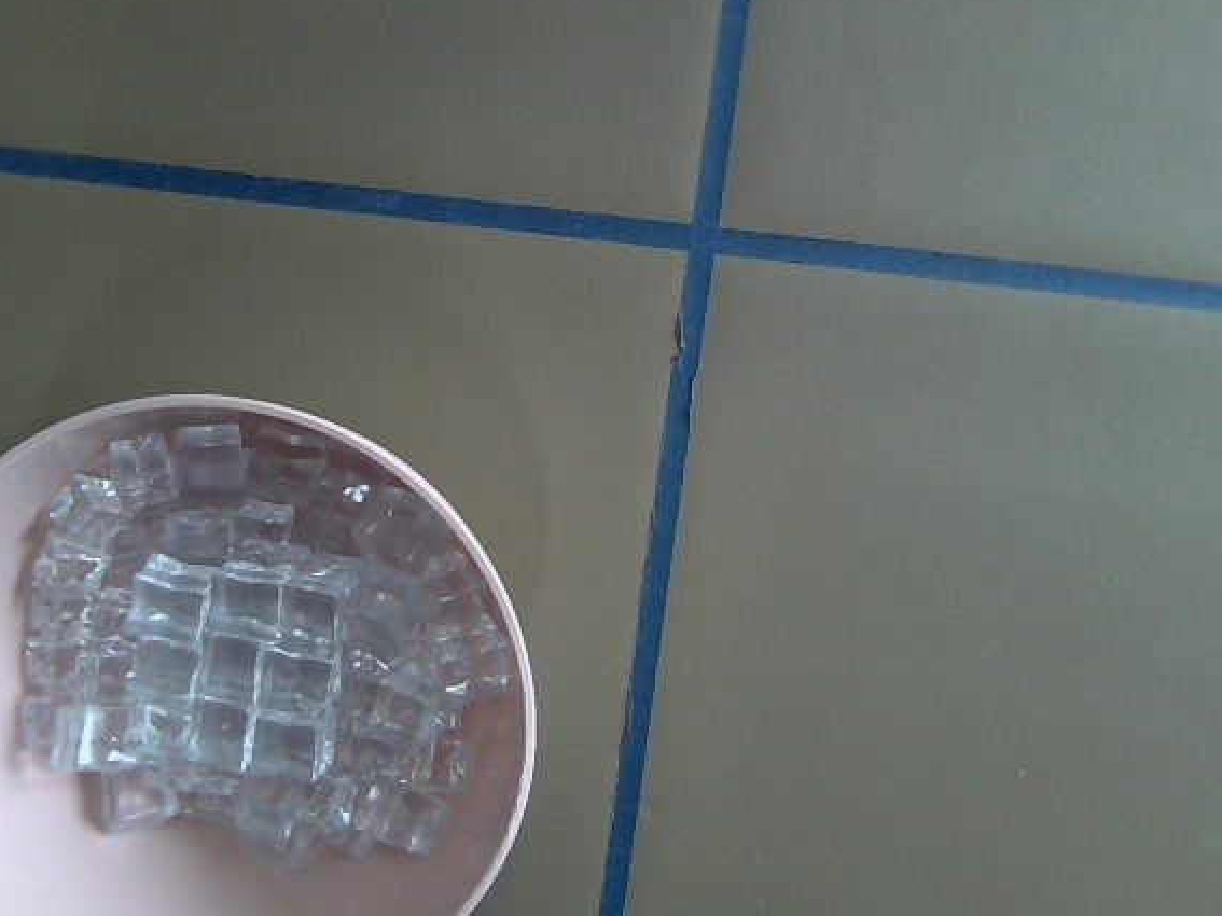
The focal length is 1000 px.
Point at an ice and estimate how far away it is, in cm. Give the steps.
Position in the image: (141, 464)
Edges: (111, 480), (174, 465)
Apparent span = √((174 - 111)² + (480 - 465)²) = 65 px
Real span ≈ 2.2 cm
Depth = focal length · real span / apparent span = 1000 · 2.2 / 65 = 33.8 cm
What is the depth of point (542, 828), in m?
0.408
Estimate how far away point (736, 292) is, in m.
0.380
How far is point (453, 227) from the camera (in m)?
0.380
